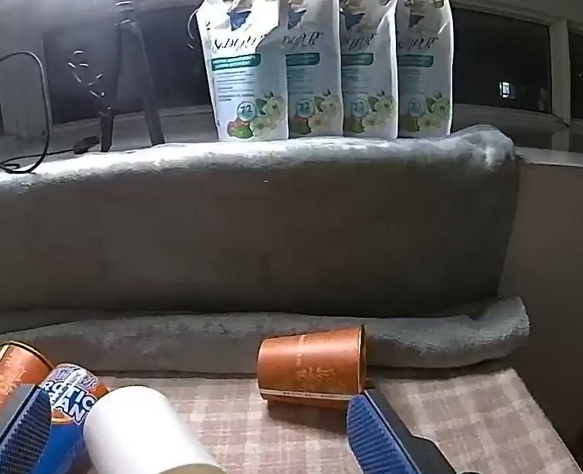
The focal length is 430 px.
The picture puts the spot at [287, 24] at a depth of 433 mm.
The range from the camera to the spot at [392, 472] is 85 mm.
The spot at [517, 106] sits 1183 mm from the camera.
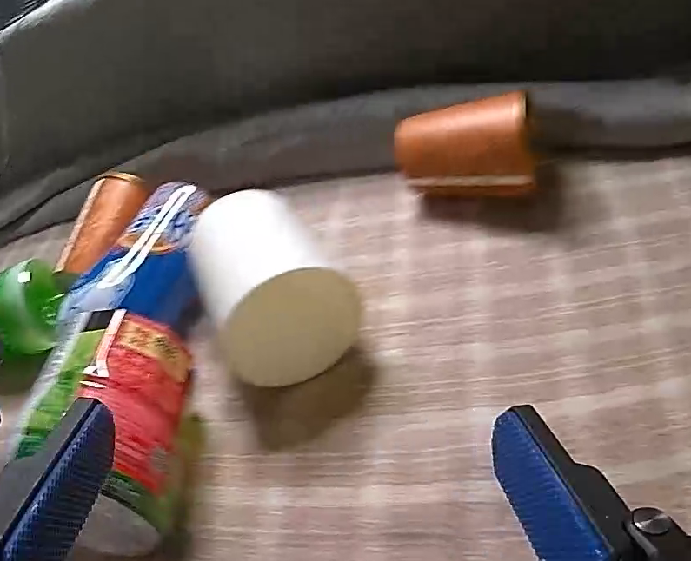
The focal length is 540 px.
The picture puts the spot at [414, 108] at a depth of 357 mm.
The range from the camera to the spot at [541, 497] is 92 mm.
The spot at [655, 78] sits 322 mm from the camera.
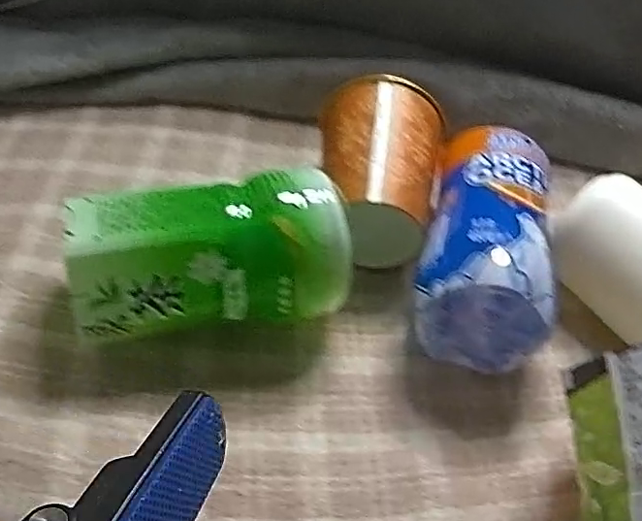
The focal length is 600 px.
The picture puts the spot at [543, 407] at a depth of 261 mm.
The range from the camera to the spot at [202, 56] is 364 mm.
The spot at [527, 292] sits 231 mm from the camera.
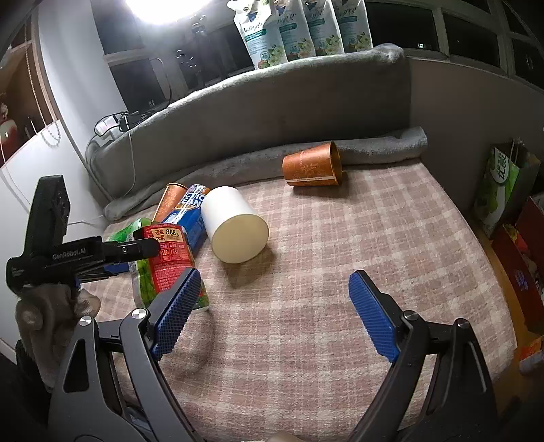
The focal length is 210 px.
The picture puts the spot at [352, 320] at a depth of 172 mm.
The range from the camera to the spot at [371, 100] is 305 mm.
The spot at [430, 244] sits 195 mm from the camera.
